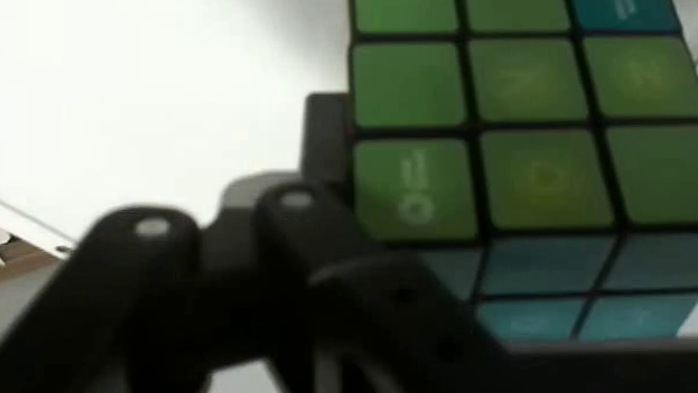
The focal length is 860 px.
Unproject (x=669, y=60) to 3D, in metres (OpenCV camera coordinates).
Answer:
(0.059, -0.025, 0.156)

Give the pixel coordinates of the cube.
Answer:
(531, 83)

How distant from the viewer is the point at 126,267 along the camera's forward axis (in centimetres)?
10.9

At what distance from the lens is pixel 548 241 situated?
5.29 inches

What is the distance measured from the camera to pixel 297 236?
0.373 ft

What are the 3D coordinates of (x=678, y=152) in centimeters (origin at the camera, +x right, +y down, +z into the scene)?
(5.5, -0.8, 14.3)

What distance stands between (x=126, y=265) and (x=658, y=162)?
8.7 centimetres

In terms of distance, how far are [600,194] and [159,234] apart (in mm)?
70

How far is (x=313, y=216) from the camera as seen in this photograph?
118 millimetres

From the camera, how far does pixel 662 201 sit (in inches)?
5.38

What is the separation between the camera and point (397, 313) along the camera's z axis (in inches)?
3.67

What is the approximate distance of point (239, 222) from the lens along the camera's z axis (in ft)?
0.423

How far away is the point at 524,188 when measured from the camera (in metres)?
0.139
